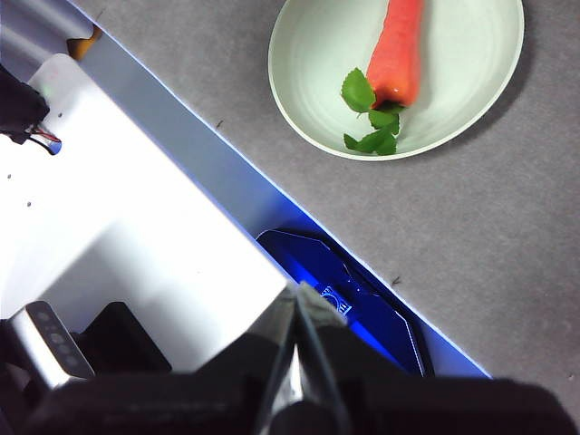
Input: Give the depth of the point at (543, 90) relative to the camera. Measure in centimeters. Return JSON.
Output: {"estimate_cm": 30.6}
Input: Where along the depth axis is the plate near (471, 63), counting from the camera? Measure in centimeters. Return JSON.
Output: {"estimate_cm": 32.3}
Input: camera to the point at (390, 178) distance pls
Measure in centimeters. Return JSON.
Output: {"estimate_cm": 33.3}
